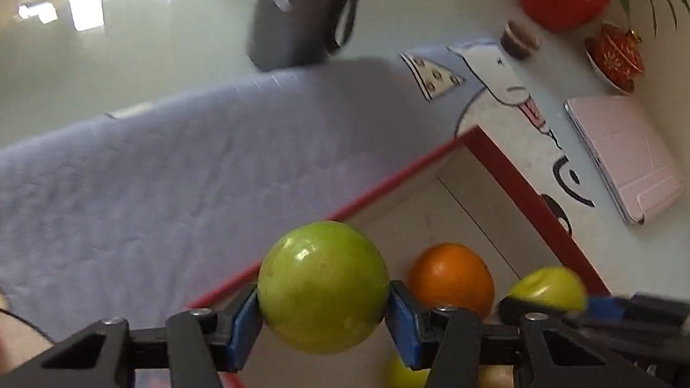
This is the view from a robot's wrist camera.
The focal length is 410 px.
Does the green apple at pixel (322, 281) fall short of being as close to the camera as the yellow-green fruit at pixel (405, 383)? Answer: no
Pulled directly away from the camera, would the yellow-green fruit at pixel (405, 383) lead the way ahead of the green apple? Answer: yes
